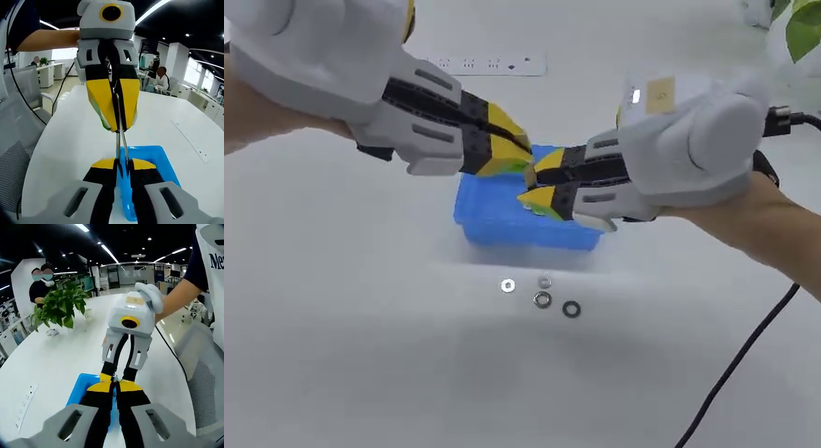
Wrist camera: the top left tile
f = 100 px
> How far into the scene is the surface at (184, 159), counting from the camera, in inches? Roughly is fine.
Looks like 9 inches.
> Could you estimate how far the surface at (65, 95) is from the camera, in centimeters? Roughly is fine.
234 centimeters from the camera.
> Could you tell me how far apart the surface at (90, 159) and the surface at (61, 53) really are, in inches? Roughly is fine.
Just about 199 inches.
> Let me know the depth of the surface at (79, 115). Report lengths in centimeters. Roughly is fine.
Somewhere near 41 centimeters.
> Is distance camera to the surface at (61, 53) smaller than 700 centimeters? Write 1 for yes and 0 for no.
1
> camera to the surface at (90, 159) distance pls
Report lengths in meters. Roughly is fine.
Its depth is about 0.23 meters.
